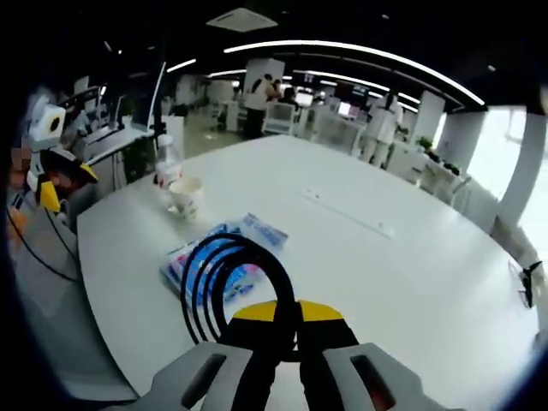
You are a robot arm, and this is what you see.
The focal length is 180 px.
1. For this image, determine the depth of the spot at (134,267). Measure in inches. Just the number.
9.3
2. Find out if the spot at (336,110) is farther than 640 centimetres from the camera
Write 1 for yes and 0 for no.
0
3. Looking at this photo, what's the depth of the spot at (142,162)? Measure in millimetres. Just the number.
1402
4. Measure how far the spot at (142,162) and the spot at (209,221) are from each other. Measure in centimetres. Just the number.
175.7
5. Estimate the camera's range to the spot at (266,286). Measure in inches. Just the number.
10.7
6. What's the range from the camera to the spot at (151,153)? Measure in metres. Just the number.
1.522
